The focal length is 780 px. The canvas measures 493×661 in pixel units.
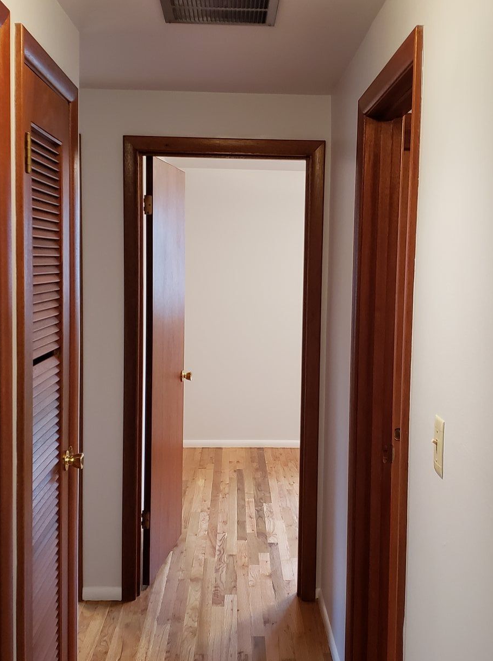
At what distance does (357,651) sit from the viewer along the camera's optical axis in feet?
8.35

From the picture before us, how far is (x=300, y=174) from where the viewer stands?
235 inches

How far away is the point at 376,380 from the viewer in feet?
8.22

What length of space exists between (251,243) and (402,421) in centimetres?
459

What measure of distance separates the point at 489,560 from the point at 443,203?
70 cm

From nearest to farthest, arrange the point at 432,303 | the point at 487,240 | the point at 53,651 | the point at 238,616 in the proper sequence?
the point at 487,240 < the point at 432,303 < the point at 53,651 < the point at 238,616

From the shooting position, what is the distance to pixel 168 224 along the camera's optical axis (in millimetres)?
3918

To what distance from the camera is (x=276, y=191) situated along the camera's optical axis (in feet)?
20.5

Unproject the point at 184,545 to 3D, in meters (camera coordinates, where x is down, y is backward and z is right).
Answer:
(1.16, -4.19, -0.33)

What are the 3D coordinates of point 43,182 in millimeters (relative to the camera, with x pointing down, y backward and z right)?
(-395, -2119, -542)

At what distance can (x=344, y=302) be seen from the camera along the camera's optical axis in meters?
2.85

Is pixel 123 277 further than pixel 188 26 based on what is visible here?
Yes

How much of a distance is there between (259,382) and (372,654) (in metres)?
4.03

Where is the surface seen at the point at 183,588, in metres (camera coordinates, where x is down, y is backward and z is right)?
(1.20, -3.62, -0.29)

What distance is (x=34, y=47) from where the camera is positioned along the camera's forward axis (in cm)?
194

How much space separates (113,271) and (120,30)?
3.95 feet

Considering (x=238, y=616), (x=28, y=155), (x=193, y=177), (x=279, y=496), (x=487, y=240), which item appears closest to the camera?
(x=487, y=240)

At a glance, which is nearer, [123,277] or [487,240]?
[487,240]

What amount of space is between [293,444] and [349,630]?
13.2 feet

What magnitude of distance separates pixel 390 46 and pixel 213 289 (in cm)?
440

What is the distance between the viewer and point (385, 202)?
8.14 feet

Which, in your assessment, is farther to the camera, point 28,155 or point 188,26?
point 188,26

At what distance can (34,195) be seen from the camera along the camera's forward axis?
6.71 feet
